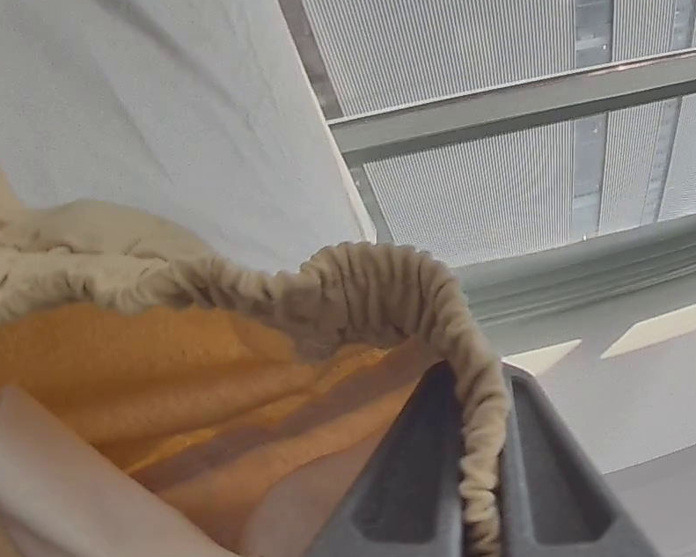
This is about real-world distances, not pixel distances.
need distance the spot at pixel (608, 386) to the spot at pixel (322, 142)
1.63 m

Tell me the distance from the viewpoint to the spot at pixel (604, 220).
1.73 m

Can you tell how far the spot at pixel (503, 291) is from the camera?
1.90 m

What's the depth of the spot at pixel (531, 183) in this frame?
1.54 m

